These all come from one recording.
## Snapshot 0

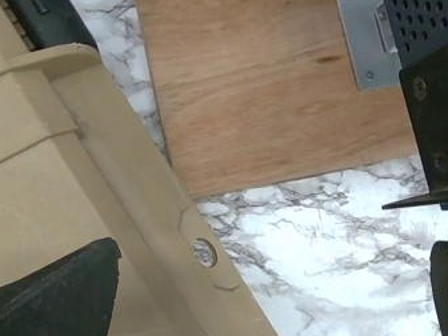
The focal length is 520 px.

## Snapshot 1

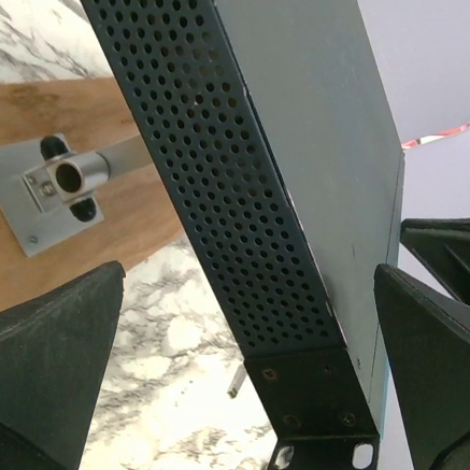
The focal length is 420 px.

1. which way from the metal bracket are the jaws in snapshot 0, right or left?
left
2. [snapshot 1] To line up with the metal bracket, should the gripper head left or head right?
left
